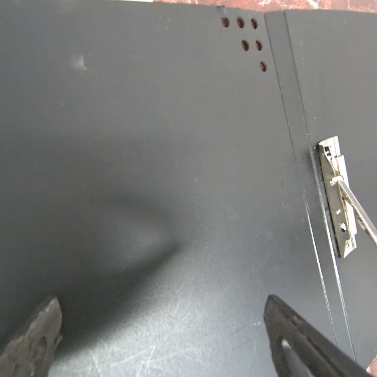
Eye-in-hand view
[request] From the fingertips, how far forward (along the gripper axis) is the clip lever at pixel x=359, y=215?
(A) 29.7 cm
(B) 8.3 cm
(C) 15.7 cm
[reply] B
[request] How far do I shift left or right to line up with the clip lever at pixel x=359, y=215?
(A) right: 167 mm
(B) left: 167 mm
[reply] A
